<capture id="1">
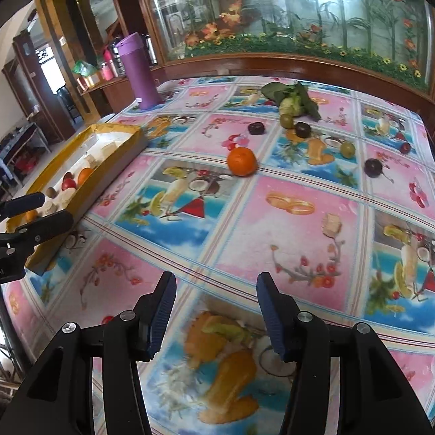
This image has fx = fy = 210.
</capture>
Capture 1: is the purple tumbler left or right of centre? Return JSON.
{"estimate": "left"}
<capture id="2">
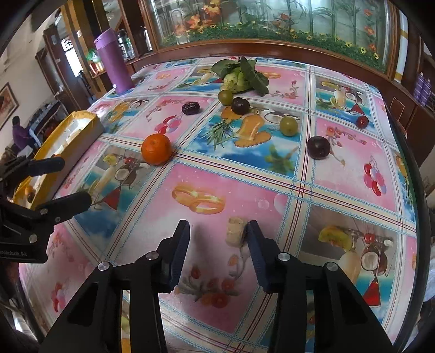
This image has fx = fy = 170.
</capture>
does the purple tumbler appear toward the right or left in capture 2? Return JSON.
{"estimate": "left"}
